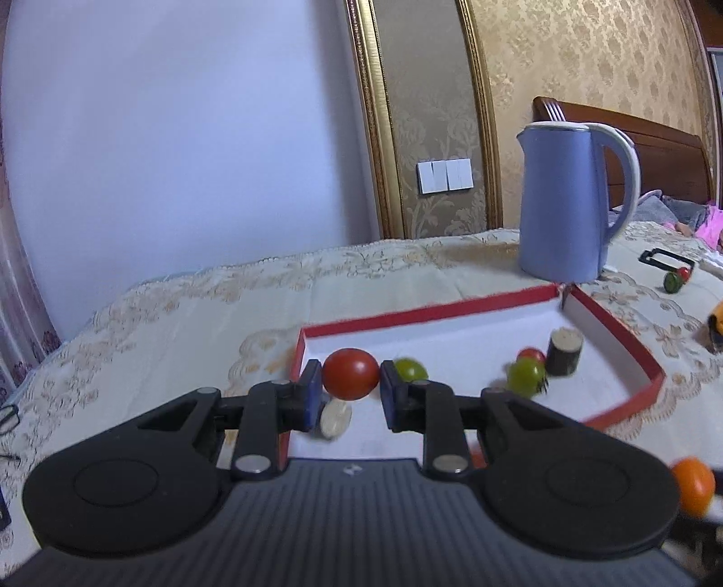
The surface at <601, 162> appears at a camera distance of 35.9 cm.
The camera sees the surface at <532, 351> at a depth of 26.9 cm.
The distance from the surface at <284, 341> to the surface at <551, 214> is 40.0 cm.
